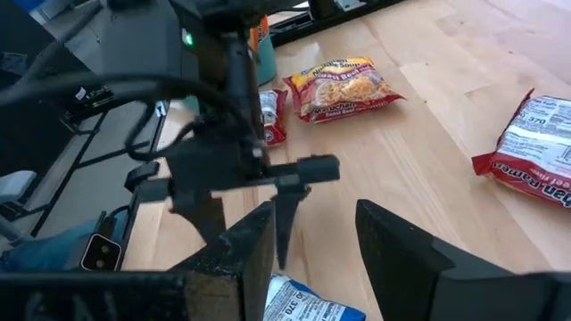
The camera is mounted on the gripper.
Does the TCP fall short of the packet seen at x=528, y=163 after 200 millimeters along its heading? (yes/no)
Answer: No
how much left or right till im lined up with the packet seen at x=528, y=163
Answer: The lateral move that lines the hand up with the packet seen at x=528, y=163 is 193 millimeters to the right.
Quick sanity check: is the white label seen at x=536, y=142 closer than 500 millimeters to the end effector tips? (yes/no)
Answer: Yes
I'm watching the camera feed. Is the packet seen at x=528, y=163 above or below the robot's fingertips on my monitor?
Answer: In the photo, the packet seen at x=528, y=163 is above the robot's fingertips.
